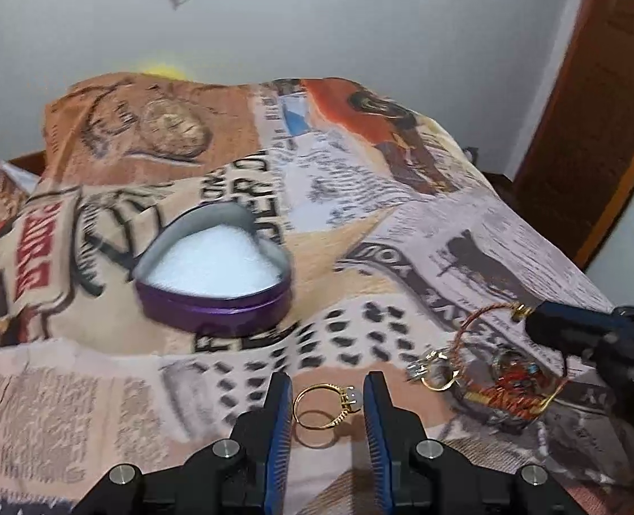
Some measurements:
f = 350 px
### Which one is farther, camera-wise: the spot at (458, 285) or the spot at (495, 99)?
spot at (495, 99)

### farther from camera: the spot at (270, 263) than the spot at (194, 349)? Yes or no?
yes

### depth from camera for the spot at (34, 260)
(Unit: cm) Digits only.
19.9

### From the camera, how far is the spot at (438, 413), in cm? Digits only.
14.4

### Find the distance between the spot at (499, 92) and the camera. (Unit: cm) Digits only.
163.8

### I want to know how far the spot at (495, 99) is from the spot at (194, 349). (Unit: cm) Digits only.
207.8

